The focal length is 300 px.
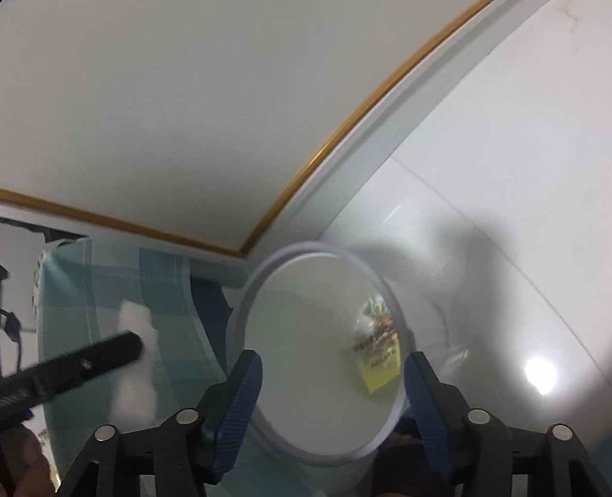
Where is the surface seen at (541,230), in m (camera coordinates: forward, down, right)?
(0.275, -0.029, 0.278)

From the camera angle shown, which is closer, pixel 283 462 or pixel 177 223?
pixel 283 462

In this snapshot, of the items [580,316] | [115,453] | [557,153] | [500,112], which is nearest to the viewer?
[115,453]

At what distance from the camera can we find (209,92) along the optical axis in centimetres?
24.6

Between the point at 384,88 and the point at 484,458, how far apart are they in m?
0.376

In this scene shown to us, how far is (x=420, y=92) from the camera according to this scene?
35.6 centimetres

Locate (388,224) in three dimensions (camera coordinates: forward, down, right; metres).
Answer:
(0.407, -0.035, 0.115)

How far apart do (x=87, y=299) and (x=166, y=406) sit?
0.519ft

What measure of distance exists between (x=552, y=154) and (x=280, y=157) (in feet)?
1.146

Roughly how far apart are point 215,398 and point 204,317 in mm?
366

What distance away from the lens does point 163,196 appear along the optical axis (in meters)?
0.296

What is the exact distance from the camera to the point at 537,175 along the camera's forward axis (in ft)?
0.936

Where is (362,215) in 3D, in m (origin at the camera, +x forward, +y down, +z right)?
(0.435, -0.050, 0.083)

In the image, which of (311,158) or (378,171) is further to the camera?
(378,171)

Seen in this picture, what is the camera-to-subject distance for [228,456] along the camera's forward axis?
68mm

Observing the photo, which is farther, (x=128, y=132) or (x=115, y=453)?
(x=128, y=132)

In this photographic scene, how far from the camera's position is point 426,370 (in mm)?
91

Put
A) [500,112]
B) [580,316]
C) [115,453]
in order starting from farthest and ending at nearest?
[500,112]
[580,316]
[115,453]

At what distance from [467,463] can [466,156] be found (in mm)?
392

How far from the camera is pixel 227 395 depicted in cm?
8.5

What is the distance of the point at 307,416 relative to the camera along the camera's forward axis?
29.8cm

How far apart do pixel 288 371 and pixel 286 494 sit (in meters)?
0.143

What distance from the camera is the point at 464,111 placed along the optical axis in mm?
360
